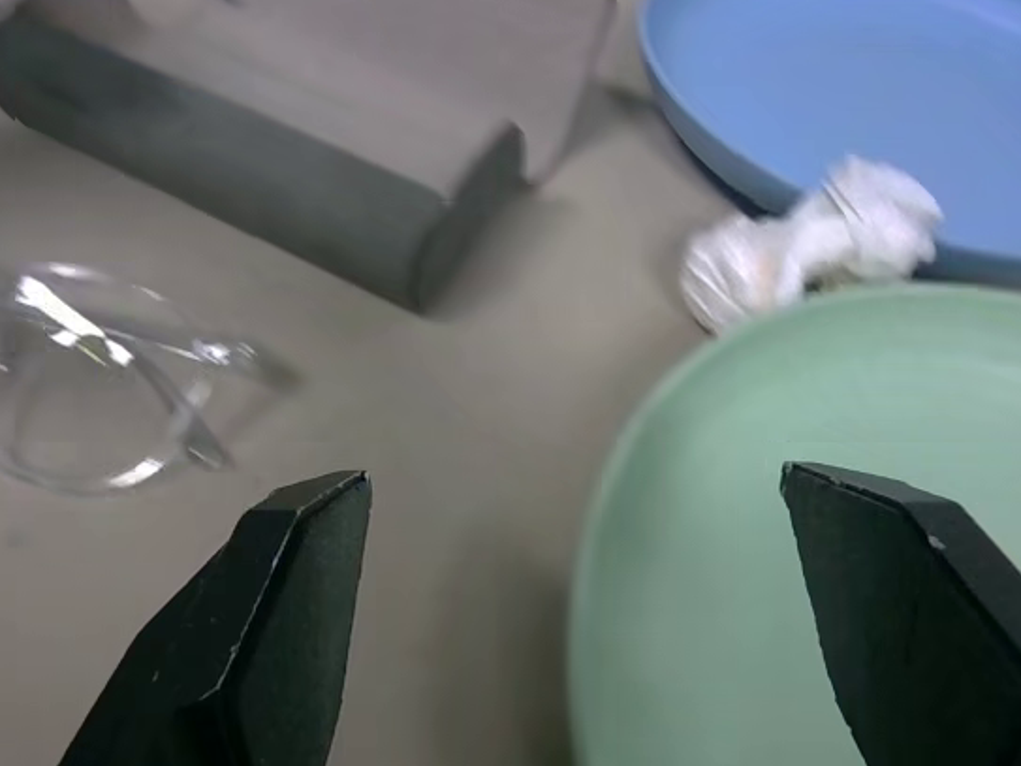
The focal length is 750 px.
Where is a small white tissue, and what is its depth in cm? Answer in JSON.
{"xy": [865, 228], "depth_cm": 16.9}
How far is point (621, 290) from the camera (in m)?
0.196
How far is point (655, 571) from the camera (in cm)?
14.8
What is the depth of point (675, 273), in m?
0.203
